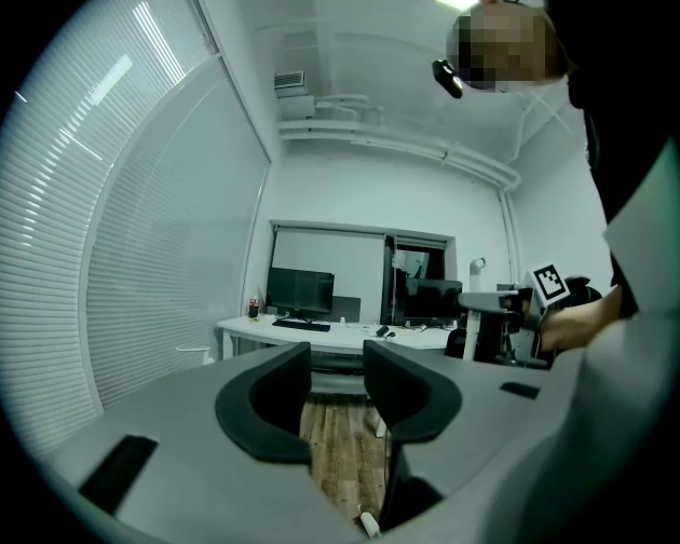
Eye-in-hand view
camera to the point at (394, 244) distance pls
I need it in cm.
About 182.8 centimetres.
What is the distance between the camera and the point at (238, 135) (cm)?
About 85.8 centimetres.
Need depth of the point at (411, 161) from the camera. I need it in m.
About 1.781 metres.
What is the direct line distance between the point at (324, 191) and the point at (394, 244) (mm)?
About 1007 millimetres.
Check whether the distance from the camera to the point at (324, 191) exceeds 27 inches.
Yes.
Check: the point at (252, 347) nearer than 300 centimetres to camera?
Yes.
